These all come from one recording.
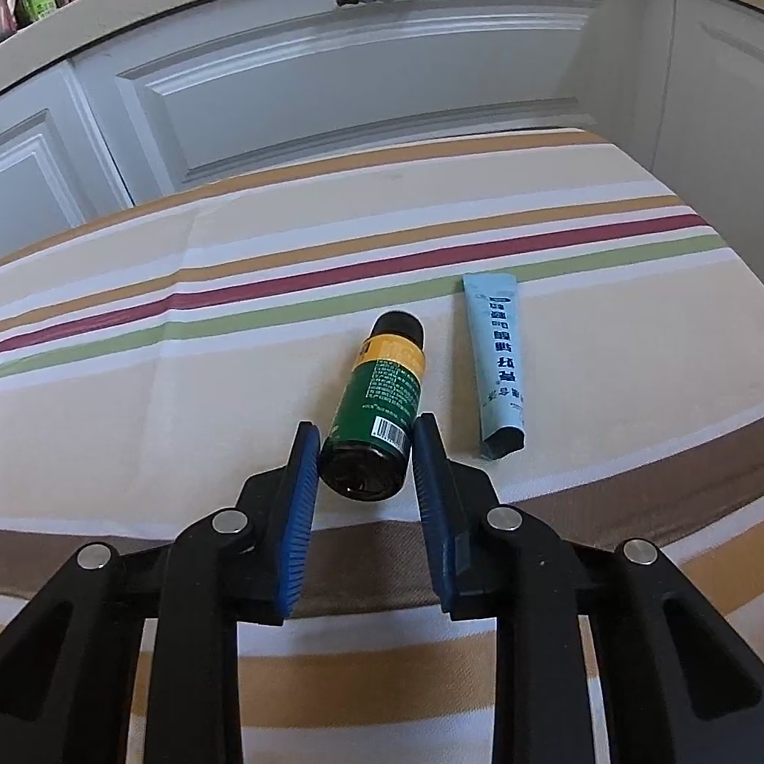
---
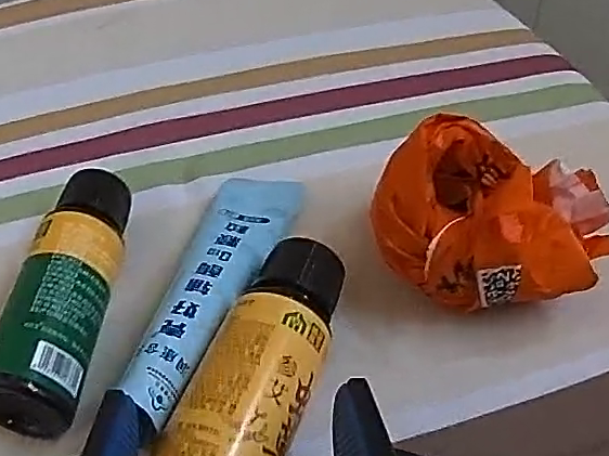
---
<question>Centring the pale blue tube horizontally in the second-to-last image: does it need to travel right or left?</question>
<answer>left</answer>
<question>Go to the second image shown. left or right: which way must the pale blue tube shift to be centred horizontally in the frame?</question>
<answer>right</answer>
